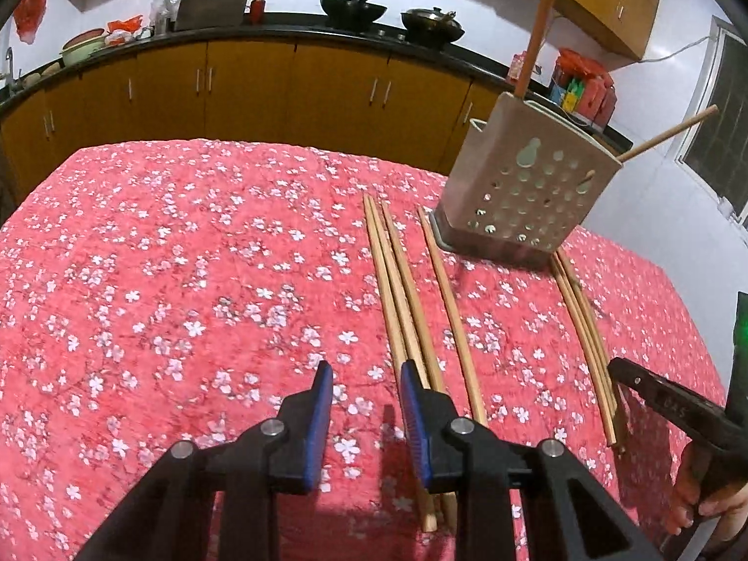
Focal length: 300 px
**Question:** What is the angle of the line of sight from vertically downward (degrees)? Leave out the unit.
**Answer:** 45

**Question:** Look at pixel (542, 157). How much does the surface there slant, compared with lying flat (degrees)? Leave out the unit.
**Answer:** 84

